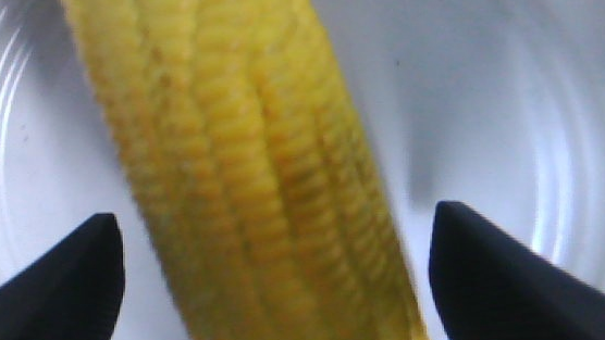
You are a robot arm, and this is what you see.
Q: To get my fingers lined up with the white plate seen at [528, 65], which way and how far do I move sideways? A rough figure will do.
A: 2 in to the right, roughly.
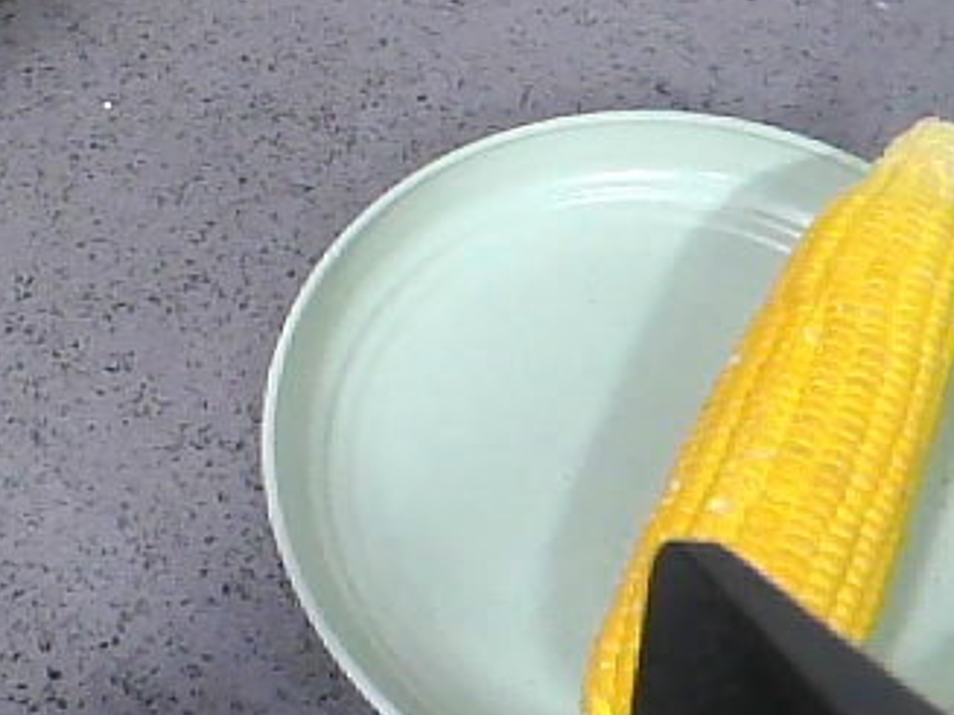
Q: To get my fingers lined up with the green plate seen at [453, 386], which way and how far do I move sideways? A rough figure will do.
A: 2 in to the right, roughly.
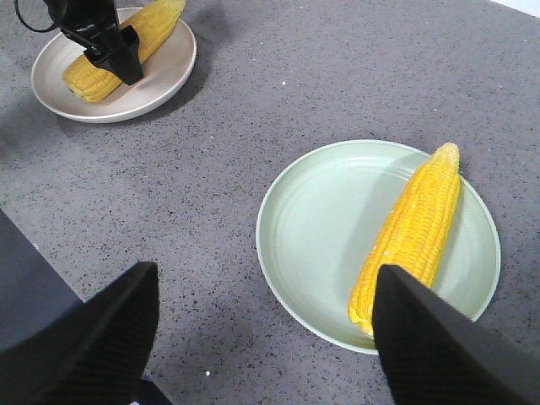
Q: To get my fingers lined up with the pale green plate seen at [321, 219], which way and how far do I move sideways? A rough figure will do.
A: 2 in to the right, roughly.
